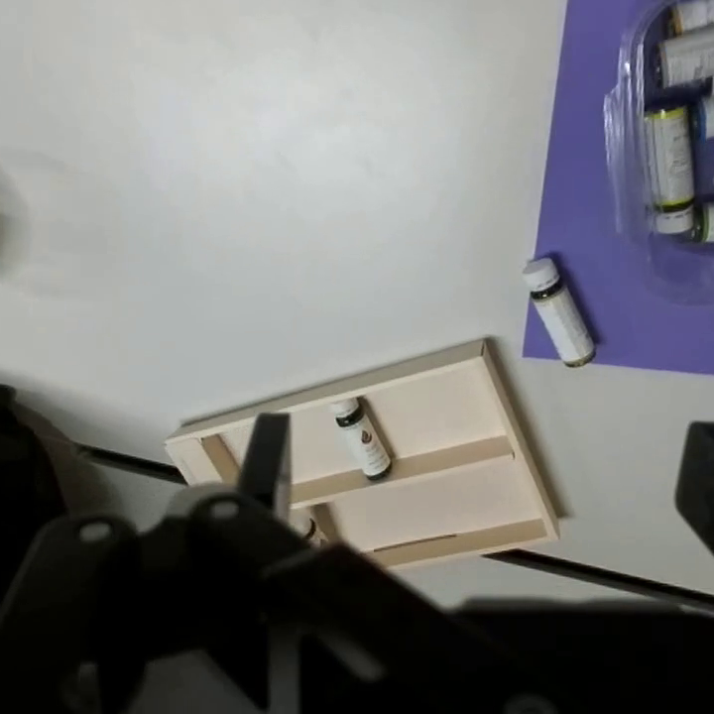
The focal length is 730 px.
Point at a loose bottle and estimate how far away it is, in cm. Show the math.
Location: (561, 313)
Endpoints: (532, 260), (584, 363)
Apparent span = sqrt((584 - 532)^2 + (363 - 260)^2) = 115 px
Physical span: about 8.2 cm
Depth = focal length * physical span / apparent span = 730 * 8.2 / 115 = 52.1 cm
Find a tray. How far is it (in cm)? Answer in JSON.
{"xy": [429, 505], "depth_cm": 62.1}
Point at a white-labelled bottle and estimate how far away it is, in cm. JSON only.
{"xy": [364, 440], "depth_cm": 57.9}
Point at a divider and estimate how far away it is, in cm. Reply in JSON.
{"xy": [448, 464], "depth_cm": 58.1}
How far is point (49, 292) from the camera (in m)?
0.596
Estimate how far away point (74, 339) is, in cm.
61.6
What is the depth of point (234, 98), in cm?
48.6
